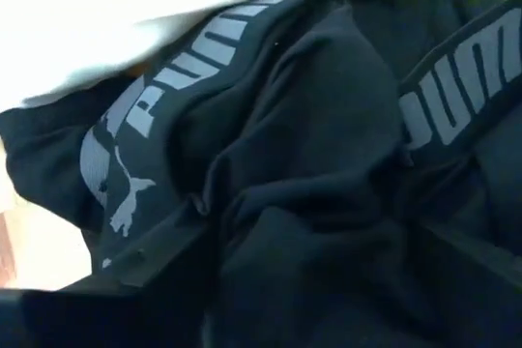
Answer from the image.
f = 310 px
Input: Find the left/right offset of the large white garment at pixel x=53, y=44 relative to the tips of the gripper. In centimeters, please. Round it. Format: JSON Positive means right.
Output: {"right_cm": -9}
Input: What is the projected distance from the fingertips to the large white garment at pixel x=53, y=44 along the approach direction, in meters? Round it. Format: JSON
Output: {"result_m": 0.02}
